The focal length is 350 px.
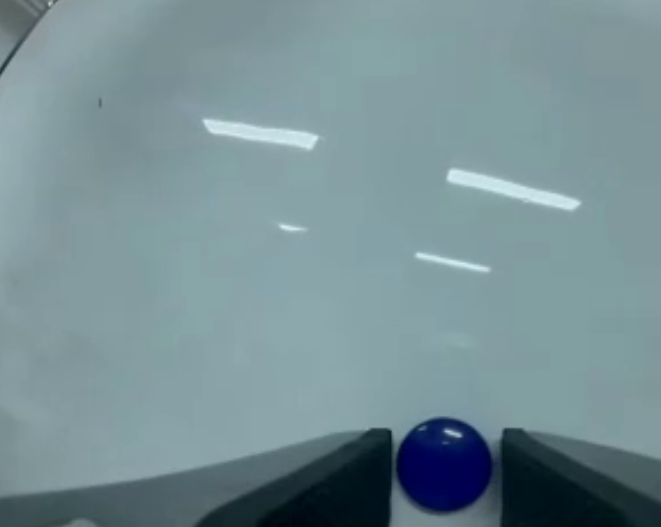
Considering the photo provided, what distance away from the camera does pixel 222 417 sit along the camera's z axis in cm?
13.5

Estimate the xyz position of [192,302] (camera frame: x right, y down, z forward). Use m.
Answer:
(-0.060, 0.017, 0.154)

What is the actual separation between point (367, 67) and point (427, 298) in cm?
11.7

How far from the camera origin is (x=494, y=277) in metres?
0.12

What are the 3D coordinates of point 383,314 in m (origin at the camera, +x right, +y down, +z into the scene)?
(0.019, 0.019, 0.126)

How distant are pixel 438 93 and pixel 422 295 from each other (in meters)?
0.09

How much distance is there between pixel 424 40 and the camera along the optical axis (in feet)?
0.51

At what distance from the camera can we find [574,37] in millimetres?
127

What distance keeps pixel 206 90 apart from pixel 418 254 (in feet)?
0.51

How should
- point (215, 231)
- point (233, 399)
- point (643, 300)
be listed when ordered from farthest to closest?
point (215, 231), point (233, 399), point (643, 300)

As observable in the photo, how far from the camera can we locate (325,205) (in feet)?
0.47

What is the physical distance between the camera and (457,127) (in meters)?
0.13

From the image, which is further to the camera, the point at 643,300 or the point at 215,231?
the point at 215,231

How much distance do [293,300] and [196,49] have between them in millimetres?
185

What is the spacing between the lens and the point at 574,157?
113mm

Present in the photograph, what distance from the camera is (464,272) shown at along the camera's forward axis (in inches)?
4.71

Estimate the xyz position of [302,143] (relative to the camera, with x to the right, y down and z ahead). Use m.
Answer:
(-0.014, -0.054, 0.157)

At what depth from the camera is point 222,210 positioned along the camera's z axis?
16.2 centimetres

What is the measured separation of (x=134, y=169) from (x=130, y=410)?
0.12 metres

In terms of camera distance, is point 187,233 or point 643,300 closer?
point 643,300

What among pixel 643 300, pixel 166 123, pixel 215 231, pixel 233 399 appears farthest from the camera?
pixel 166 123

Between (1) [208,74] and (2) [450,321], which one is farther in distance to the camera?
(1) [208,74]

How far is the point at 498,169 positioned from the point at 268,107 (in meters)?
0.12
